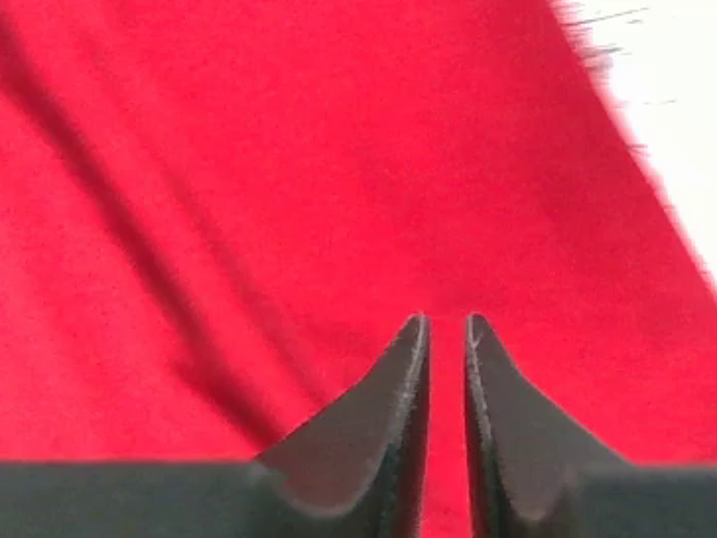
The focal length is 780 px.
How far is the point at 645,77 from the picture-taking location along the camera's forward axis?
188 millimetres

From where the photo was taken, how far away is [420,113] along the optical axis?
7.99 inches

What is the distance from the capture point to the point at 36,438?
274 mm

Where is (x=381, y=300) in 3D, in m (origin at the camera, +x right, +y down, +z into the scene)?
(0.007, 0.009, 0.225)

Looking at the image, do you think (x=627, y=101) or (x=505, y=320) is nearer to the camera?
(x=627, y=101)

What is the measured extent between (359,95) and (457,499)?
0.416 ft

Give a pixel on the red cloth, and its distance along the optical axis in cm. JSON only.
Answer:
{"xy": [215, 107], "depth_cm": 21.5}

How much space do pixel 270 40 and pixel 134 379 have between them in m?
0.114

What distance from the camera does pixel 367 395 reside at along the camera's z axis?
0.349 feet

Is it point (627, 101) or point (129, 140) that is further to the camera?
point (129, 140)

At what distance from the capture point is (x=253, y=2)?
0.203 m

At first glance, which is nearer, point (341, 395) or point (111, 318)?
point (341, 395)

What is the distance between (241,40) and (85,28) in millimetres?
44

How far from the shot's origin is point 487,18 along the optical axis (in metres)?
0.190

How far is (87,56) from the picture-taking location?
0.719 feet

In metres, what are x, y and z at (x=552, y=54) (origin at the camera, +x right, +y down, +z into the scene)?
(0.049, -0.054, 0.190)

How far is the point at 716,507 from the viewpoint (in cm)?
3.2

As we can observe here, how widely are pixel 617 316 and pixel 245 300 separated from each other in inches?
4.22
